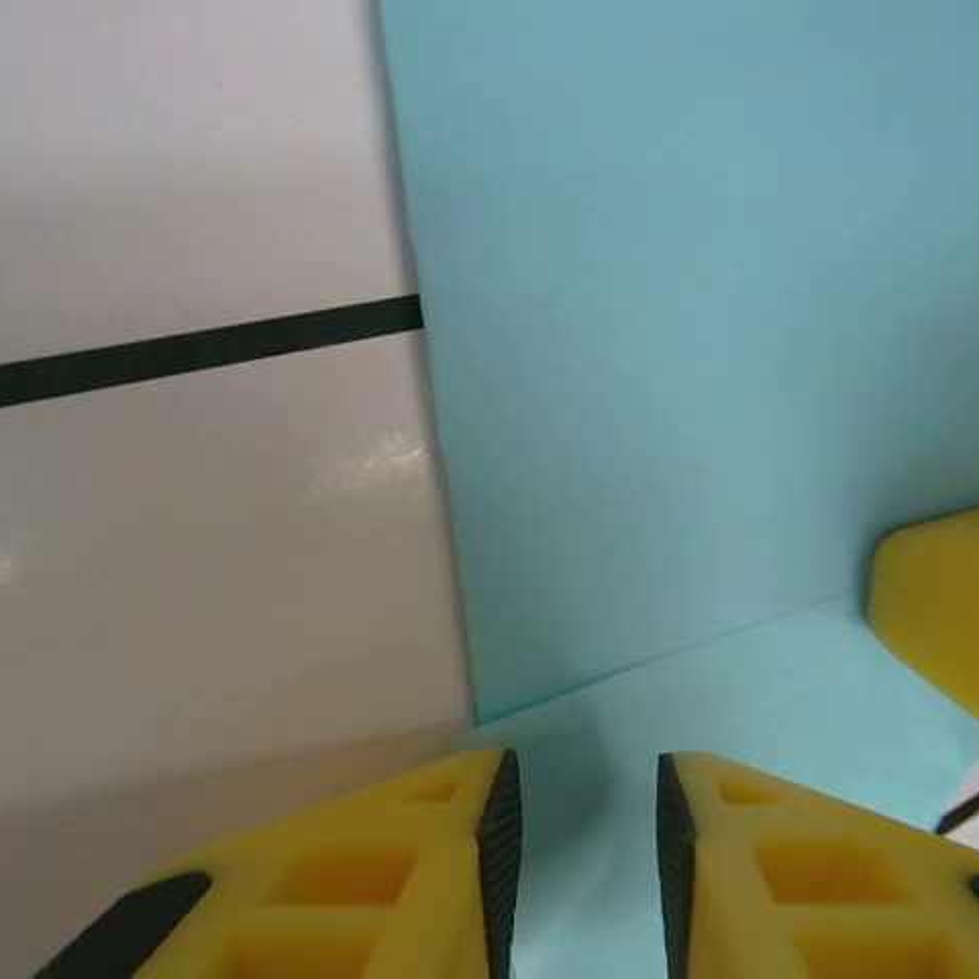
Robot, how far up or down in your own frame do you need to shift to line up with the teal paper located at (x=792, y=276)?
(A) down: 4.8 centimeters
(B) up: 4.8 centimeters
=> B
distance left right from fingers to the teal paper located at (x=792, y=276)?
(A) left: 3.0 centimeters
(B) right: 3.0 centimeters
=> B
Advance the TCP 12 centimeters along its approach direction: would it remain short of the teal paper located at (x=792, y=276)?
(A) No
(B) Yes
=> A
